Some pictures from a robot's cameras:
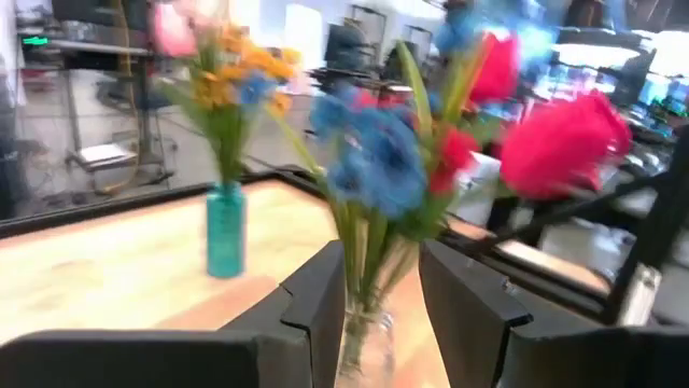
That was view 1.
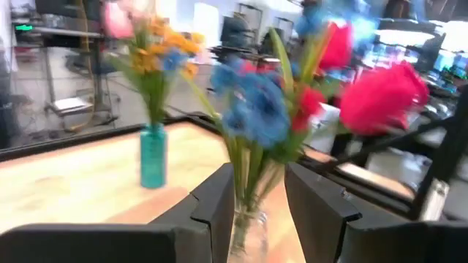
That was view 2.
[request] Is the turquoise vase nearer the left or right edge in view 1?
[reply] Left.
